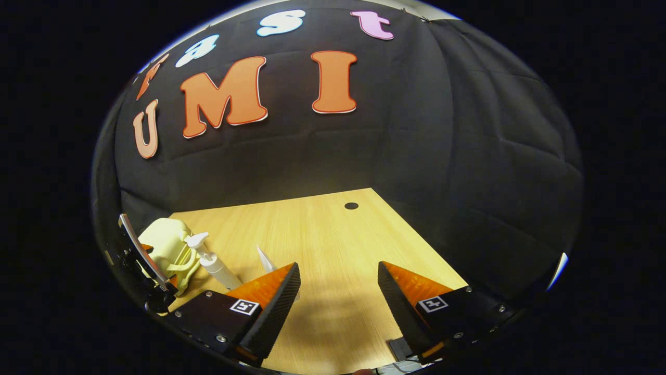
Relative to the pump bottle at pixel (213, 263), how far back does the point at (305, 308) sit?
Answer: Depth difference is 4.3 cm.
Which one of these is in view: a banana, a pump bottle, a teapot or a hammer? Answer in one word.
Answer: bottle
the table at pixel (338, 234) or the point at (256, 284) nearer to camera
Answer: The point at (256, 284), I think.
How much is the distance from the pump bottle at pixel (213, 263) to the table at pixel (338, 234)?
Answer: Around 35.2 cm, point to point.
Judging from the image, how far is the point at (256, 284) from the point at (238, 234)?
Answer: 47.9 cm or so.
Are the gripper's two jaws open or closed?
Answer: open
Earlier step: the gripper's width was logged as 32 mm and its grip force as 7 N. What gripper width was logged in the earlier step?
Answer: 32 mm
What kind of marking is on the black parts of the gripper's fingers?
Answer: Each finger has a small square black-and-white marker on it.
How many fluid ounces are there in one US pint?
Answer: 16 fluid ounces
